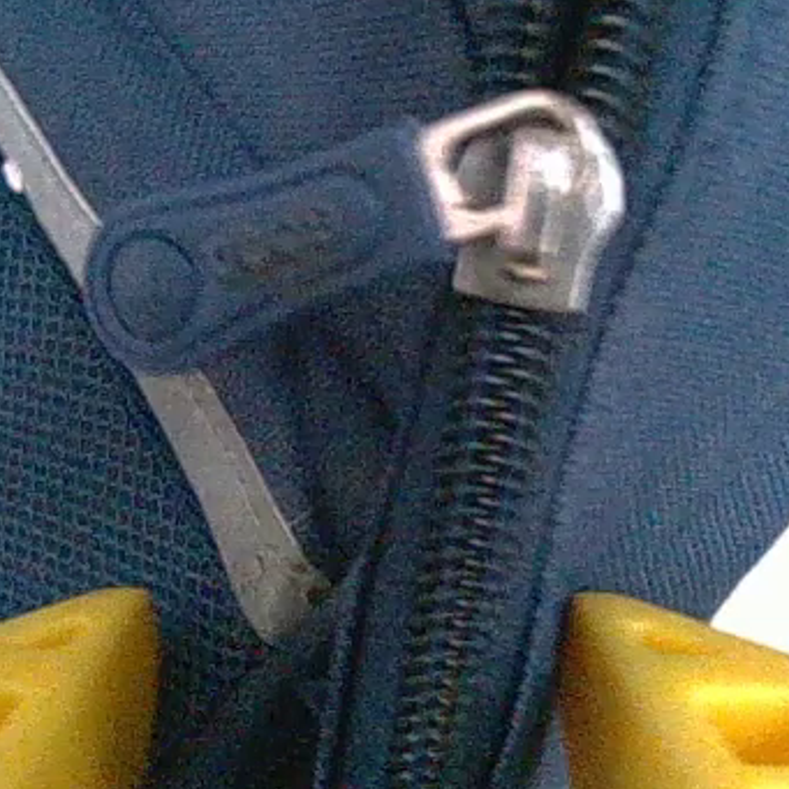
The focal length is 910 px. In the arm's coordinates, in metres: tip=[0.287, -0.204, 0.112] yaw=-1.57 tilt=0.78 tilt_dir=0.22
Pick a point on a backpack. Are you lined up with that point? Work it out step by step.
Backpack: pixel (440, 188)
Spot straight below the gripper: (358, 643)
Offset right in the image ≈ 0.013 m
Offset up in the image ≈ 0.036 m
Image right, in the arm's axes = (cos(yaw), sin(yaw)) = (cos(-1.57), sin(-1.57)) = (0.001, -1.000)
Image up, in the arm's axes = (-sin(yaw), cos(yaw)) = (1.000, 0.001)
Move = offset right × image right + offset up × image up = 0.013 × (0.001, -1.000) + 0.036 × (1.000, 0.001) = (0.036, -0.013) m
New position = tip + move = (0.287, -0.204) + (0.036, -0.013) = (0.323, -0.217) m
Distance to move = √(0.036² + (-0.013)²) = 0.038 m
Lined up (within 0.02 m)? 0.038 ≥ 0.02, so no
